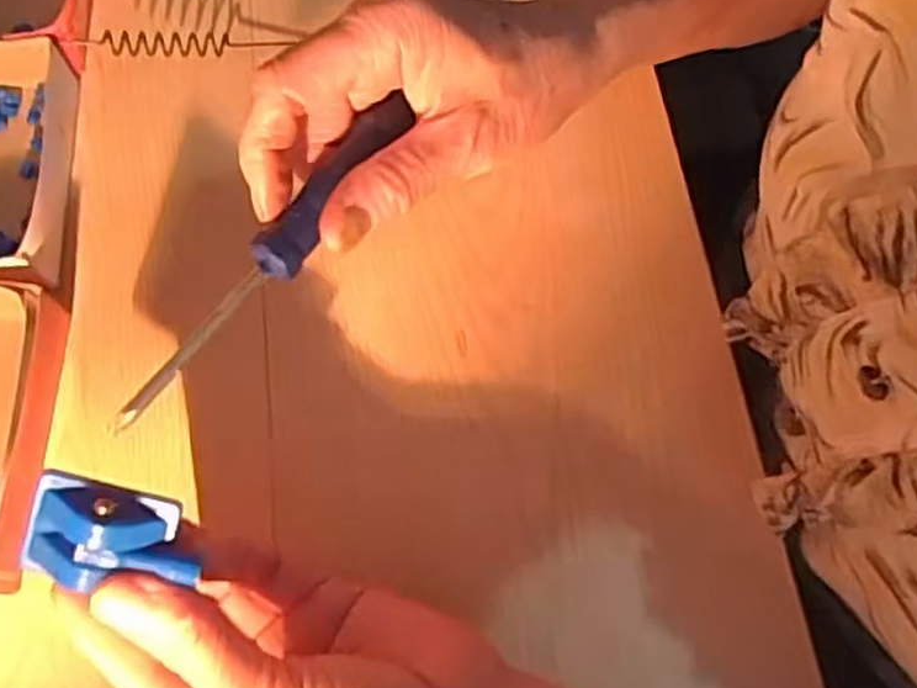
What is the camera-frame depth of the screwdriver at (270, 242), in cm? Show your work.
Edges: (398, 90), (133, 424)
Physical span parallel to the image plane ≈ 14.1 cm
Span in pixels = √((398 - 133)² + (424 - 90)²) = 426 px
Focal length ≈ 870 px
Distance = focal length · physical span / span in pixels = 870 · 14.1 / 426 = 28.8 cm
